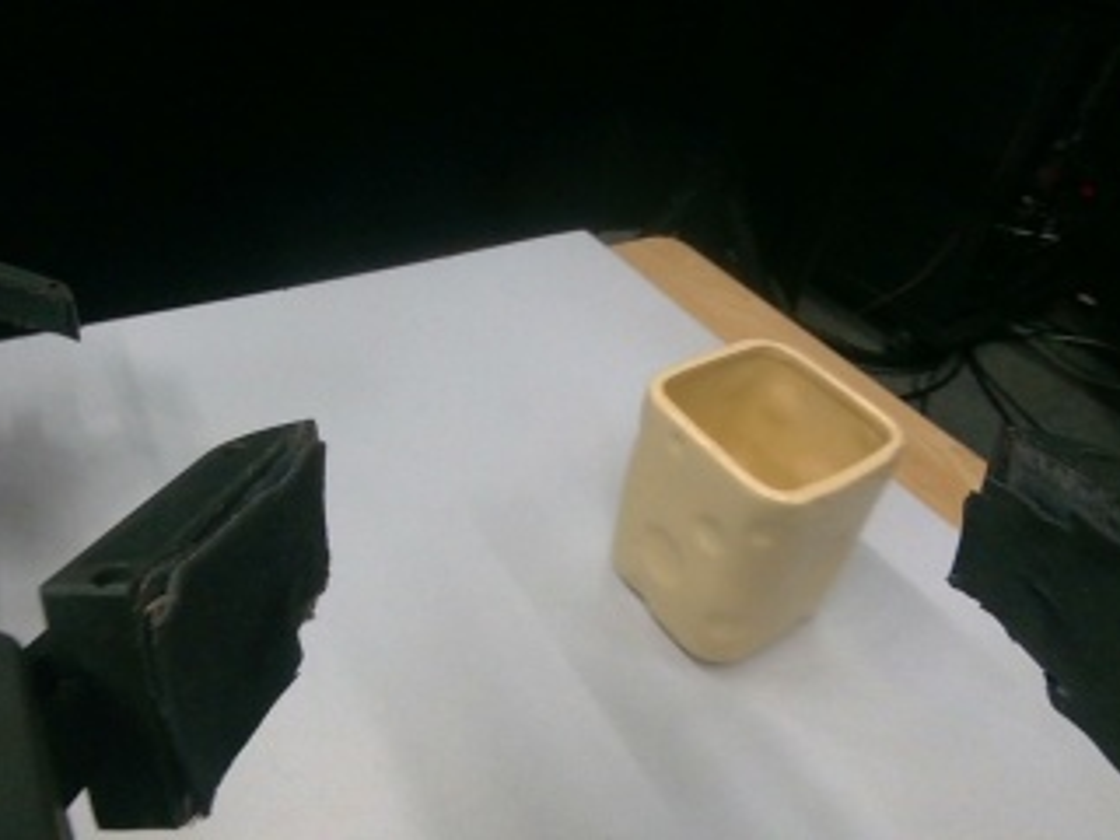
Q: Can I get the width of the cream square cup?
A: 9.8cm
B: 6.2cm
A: A
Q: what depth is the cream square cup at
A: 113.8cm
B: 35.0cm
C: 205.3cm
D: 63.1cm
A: B
